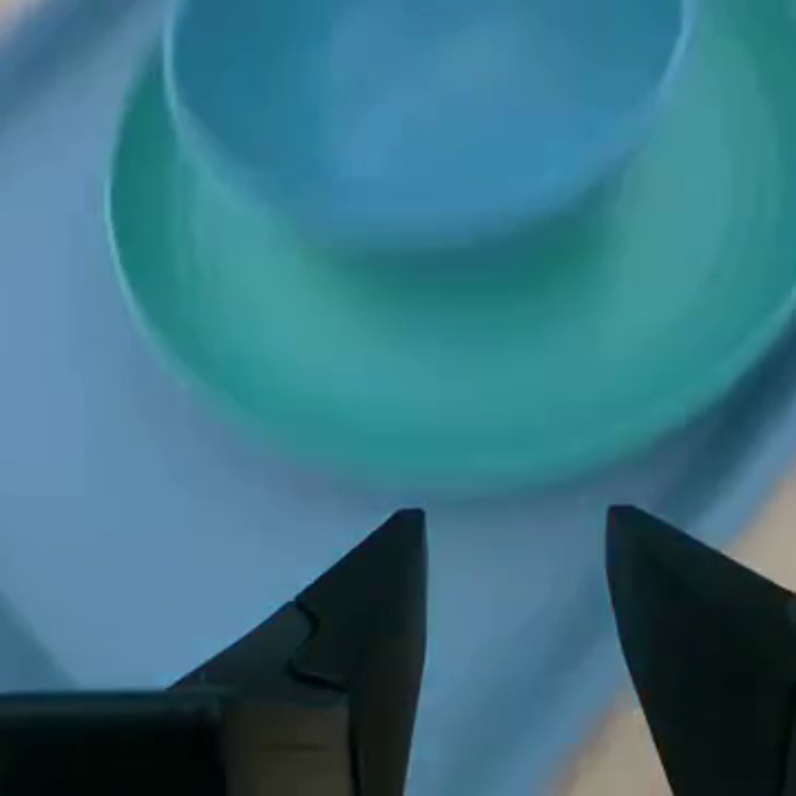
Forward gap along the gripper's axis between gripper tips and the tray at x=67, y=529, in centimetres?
12.3
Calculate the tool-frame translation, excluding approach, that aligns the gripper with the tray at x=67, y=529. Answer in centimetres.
14.2 to the left and 7.1 down
